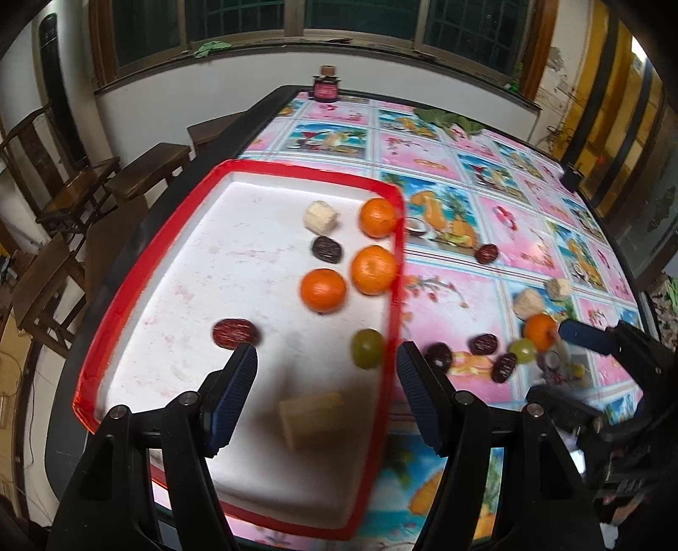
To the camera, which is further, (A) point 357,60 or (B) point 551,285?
(A) point 357,60

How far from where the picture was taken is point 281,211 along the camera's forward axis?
10.07 inches

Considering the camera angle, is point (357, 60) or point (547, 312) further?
point (357, 60)

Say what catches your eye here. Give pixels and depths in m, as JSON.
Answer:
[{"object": "dark date", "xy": [326, 249], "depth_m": 0.210}, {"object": "red-rimmed white tray", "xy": [140, 271], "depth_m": 0.179}, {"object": "red date", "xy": [235, 333], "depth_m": 0.161}, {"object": "green grape", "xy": [367, 349], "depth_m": 0.159}]

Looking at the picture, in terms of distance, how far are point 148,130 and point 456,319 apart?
1.858 m

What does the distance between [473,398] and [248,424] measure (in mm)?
132

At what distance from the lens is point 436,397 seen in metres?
0.073

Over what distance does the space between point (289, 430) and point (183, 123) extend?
1.673 m

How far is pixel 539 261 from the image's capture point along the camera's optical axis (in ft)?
0.824

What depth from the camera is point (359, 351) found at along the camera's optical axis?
160 mm

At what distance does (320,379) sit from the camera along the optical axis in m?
0.164

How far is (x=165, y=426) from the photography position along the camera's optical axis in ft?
0.184

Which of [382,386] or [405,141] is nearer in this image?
[382,386]

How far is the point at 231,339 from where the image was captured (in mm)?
160

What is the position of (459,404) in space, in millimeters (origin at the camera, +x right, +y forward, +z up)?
(42, 69, -40)

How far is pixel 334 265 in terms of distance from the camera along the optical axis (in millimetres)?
218

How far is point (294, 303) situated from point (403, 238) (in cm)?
10.3

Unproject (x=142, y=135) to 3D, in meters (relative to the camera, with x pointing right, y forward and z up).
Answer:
(-1.198, 1.197, 0.928)
